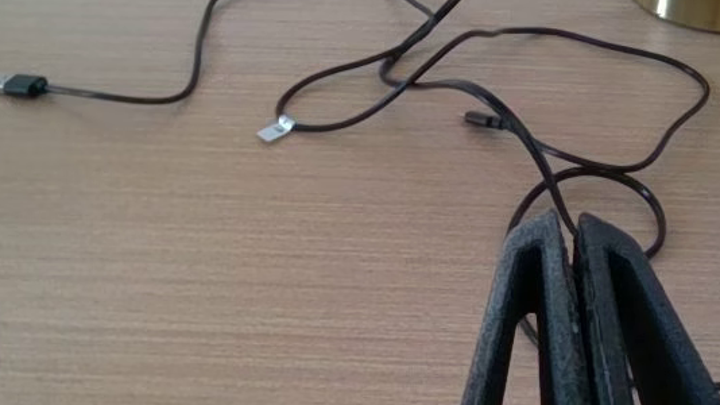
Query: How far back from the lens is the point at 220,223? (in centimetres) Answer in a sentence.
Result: Seen from the camera, the point at 220,223 lies at a depth of 41.2 centimetres.
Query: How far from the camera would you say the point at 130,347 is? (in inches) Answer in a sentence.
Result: Along the camera's viewing axis, the point at 130,347 is 14.3 inches out.
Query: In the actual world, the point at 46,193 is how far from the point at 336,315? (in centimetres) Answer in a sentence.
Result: Going straight from the point at 46,193 to the point at 336,315 covers 16.2 centimetres.
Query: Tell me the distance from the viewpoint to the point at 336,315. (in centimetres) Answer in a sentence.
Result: The point at 336,315 is at a depth of 36.4 centimetres.
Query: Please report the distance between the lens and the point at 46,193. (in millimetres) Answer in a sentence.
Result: Measured from the camera, the point at 46,193 is 438 millimetres away.
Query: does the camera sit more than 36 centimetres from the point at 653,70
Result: Yes
